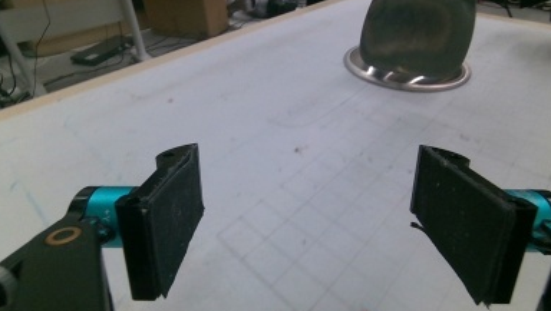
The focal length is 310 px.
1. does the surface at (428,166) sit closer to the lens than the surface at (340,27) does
yes
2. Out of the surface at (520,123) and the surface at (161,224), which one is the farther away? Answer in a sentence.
The surface at (520,123) is farther.
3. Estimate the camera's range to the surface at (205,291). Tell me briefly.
Roughly 6.6 inches.
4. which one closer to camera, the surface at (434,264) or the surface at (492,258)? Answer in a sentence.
That would be the surface at (492,258).
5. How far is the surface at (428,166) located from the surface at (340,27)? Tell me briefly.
roughly 17.9 inches
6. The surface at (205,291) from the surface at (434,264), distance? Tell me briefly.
~5.1 inches
